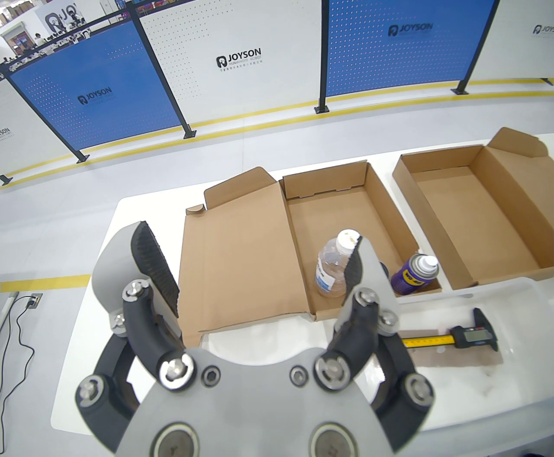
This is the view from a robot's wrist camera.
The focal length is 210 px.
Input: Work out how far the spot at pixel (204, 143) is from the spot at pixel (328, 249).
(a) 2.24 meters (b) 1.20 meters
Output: (a) 2.24 meters
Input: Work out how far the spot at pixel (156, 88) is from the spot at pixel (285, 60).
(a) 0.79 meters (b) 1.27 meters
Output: (b) 1.27 meters
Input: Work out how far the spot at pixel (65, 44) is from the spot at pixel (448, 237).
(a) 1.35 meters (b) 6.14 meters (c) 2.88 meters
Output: (c) 2.88 meters
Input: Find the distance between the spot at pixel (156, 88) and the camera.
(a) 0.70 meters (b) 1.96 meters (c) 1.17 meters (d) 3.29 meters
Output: (b) 1.96 meters
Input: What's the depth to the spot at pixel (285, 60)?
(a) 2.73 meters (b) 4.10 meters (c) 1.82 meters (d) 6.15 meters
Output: (c) 1.82 meters
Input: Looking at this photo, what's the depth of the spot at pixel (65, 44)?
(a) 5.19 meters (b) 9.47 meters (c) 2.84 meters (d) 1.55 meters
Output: (d) 1.55 meters
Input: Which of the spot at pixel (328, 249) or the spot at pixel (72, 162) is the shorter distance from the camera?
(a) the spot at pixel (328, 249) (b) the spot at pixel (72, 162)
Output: (a) the spot at pixel (328, 249)
